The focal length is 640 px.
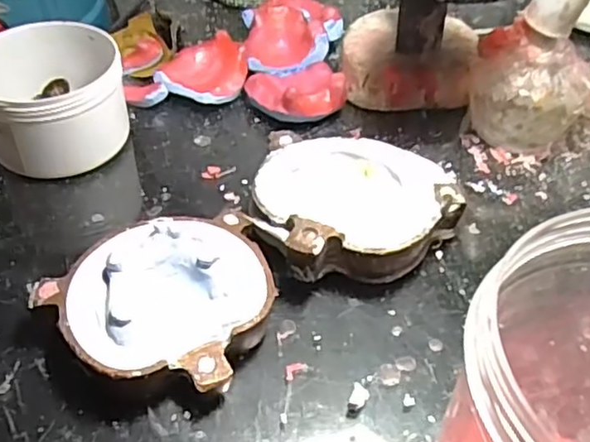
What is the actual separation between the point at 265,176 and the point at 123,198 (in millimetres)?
92

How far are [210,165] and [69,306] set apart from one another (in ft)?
0.487

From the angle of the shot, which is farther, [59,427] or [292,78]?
[292,78]

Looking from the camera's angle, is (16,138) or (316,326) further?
(16,138)

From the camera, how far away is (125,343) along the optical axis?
28.4 centimetres

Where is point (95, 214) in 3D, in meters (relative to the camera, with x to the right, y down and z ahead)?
(-0.118, -0.004, 0.373)

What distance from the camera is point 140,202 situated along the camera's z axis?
384mm

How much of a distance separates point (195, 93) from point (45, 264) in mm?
164

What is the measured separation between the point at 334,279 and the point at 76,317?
0.136 m

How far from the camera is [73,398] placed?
0.290 meters

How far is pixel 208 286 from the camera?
309 mm

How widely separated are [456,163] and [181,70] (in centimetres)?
20.6

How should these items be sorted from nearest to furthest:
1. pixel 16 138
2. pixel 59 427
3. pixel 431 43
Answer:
pixel 59 427 → pixel 16 138 → pixel 431 43

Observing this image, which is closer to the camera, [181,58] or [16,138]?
[16,138]

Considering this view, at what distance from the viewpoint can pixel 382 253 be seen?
0.323 metres

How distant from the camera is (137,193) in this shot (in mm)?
389

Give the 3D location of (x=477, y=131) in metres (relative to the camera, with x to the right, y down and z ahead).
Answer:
(0.123, -0.061, 0.441)

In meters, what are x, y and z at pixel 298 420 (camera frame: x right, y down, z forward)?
(0.002, 0.091, 0.292)

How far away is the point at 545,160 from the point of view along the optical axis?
431 mm

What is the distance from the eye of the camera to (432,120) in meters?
0.458

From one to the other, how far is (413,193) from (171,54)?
0.232 m

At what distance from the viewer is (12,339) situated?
31.2cm

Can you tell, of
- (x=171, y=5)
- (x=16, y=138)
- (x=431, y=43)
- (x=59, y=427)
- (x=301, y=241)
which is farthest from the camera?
(x=171, y=5)
